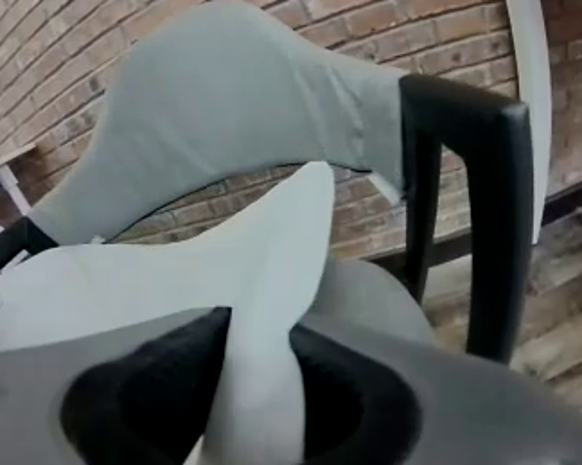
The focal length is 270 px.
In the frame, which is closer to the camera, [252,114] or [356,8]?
[252,114]

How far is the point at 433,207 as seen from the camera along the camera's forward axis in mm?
235

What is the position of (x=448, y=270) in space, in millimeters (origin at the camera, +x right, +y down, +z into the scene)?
(458, 120, 776)

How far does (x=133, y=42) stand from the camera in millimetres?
426

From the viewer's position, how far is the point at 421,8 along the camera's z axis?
408mm

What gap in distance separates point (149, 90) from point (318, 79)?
0.257m

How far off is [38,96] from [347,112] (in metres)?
0.796

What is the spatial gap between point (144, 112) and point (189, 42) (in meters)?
0.128

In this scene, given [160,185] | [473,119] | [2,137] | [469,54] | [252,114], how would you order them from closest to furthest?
[473,119] < [252,114] < [160,185] < [469,54] < [2,137]

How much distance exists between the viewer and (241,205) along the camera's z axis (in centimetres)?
68.3

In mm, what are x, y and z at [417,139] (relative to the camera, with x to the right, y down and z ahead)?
(94, -64, 186)

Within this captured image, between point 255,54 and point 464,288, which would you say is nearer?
point 255,54

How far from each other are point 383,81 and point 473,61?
19.03 inches

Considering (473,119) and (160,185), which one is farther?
(160,185)

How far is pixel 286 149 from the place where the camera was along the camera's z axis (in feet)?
1.174

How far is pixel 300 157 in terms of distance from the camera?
1.164ft

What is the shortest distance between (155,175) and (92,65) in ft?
1.252

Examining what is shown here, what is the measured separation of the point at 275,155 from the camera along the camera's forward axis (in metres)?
0.372

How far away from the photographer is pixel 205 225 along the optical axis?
72.3 centimetres

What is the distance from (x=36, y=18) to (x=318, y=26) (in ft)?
2.275

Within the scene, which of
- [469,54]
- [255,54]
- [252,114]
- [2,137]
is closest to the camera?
[255,54]

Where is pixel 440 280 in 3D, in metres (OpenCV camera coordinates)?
(0.426, 0.147, 0.762)

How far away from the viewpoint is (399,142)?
0.213m
